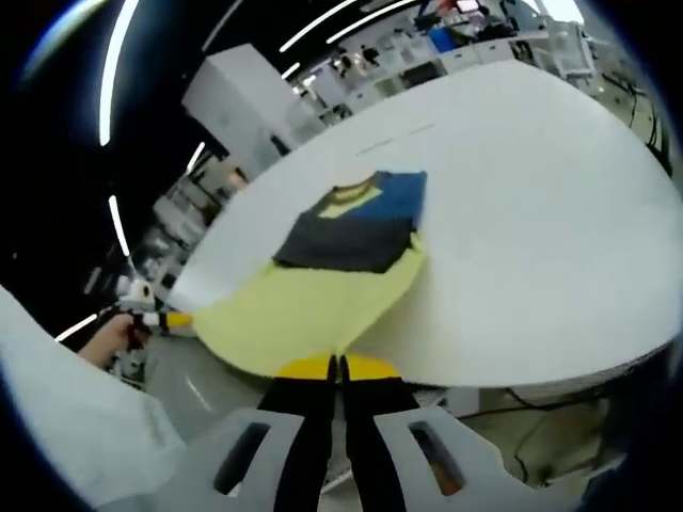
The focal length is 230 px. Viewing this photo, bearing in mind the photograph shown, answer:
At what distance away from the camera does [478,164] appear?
298 millimetres

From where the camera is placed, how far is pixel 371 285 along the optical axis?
0.862 feet

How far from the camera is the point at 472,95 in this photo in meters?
0.461

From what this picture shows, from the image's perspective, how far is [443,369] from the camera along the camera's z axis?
0.174 m

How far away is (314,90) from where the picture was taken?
2113mm

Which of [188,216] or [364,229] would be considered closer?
[364,229]

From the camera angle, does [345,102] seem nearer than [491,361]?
No

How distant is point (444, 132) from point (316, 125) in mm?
3061

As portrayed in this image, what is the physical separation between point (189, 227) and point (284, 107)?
3.932m

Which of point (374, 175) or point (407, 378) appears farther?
point (374, 175)

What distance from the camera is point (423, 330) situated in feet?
0.701

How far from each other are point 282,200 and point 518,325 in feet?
2.606

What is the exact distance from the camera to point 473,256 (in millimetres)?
224

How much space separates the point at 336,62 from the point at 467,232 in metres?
5.234

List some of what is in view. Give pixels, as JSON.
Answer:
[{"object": "table", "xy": [534, 213]}, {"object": "garment", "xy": [320, 288]}]

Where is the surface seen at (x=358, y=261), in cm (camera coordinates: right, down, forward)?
(2.6, 0.8, 30.3)

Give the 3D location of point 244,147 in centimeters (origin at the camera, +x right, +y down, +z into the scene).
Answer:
(-139.1, -161.5, 289.6)

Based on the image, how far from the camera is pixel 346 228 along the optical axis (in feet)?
1.231
